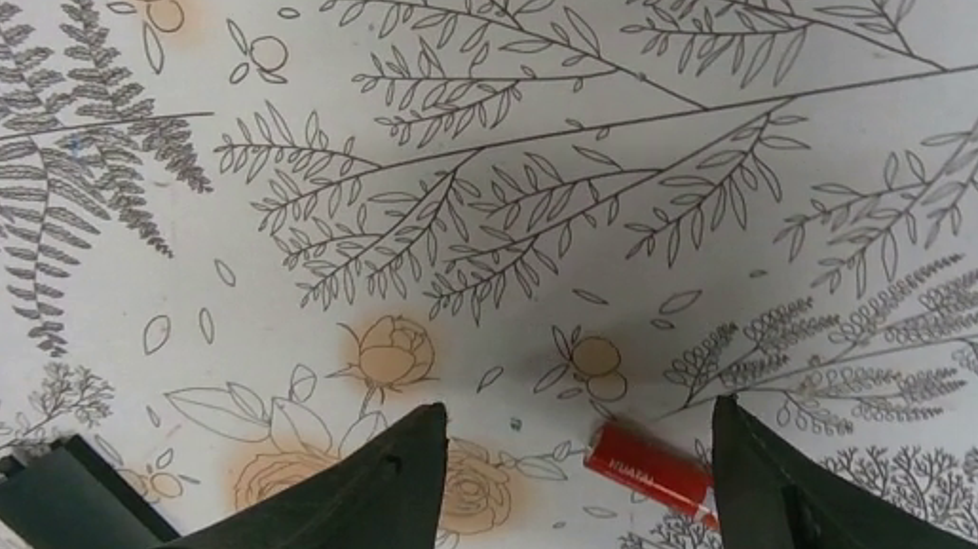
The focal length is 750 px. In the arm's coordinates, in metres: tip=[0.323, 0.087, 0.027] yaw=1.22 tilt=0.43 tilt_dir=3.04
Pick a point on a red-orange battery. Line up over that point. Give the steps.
Red-orange battery: at (625, 458)
Spot straight below the gripper: (586, 385)
Offset right in the image ~ 0.009 m
Offset up in the image ~ -0.014 m
Image right, in the arm's axes = (cos(yaw), sin(yaw)) = (cos(1.22), sin(1.22)) = (0.344, 0.939)
Image up, in the arm's axes = (-sin(yaw), cos(yaw)) = (-0.939, 0.344)
Move = offset right * image right + offset up * image up = 0.009 * (0.344, 0.939) + (-0.014) * (-0.939, 0.344) = (0.016, 0.004) m
New position = tip + move = (0.323, 0.087) + (0.016, 0.004) = (0.339, 0.091) m
Length of the move = sqrt(0.016**2 + 0.004**2) = 0.016 m
Lined up already (within 0.02 m)? 0.016 < 0.02, so yes
